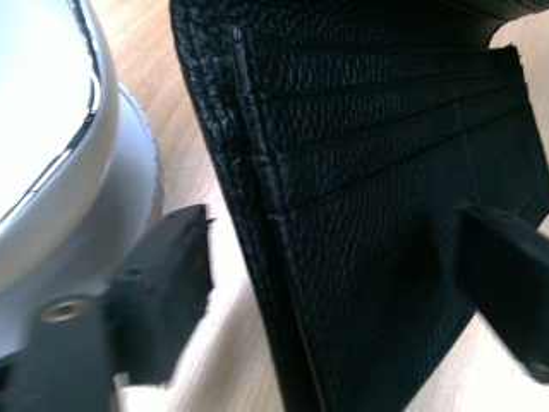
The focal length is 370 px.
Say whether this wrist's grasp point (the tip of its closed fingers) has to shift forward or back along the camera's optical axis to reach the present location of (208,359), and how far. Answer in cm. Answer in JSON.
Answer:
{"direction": "forward", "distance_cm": 3.4}

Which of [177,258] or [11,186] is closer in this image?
[177,258]

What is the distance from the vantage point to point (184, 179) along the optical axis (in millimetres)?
182

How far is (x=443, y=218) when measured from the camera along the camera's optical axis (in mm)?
115

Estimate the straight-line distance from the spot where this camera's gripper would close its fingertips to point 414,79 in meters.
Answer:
0.057

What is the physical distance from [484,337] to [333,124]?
13.3 centimetres

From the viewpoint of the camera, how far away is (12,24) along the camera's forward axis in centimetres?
14.8

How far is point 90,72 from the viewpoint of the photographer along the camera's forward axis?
113mm

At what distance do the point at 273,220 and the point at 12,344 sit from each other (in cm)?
11.6

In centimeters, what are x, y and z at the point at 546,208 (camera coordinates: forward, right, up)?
(19.1, 14.6, -0.1)

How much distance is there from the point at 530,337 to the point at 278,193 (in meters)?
0.057

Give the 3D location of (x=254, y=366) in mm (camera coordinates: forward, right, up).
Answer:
(147, -8, -63)

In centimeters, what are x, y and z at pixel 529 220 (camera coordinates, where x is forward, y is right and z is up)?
(17.7, 12.7, -0.7)

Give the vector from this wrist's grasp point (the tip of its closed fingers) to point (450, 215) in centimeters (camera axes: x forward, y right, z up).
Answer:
(0.6, 4.2, 0.4)

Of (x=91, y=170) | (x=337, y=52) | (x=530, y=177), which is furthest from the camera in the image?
(x=530, y=177)

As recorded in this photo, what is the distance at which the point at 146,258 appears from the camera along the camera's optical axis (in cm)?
7.4

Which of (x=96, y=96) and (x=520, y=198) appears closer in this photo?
(x=96, y=96)

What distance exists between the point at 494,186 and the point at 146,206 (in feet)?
0.495

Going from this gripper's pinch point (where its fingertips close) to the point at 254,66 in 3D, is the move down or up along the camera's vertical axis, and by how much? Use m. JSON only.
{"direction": "up", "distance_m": 0.035}

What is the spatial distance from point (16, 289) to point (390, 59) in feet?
0.497

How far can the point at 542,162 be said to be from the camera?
0.200m

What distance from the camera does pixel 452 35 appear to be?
15.5 centimetres

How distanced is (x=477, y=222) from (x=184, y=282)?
0.234ft

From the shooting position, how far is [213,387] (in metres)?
0.142

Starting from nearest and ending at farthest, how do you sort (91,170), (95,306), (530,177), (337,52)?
(95,306) < (337,52) < (91,170) < (530,177)

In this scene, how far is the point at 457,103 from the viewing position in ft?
0.478

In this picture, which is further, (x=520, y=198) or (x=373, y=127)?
(x=520, y=198)
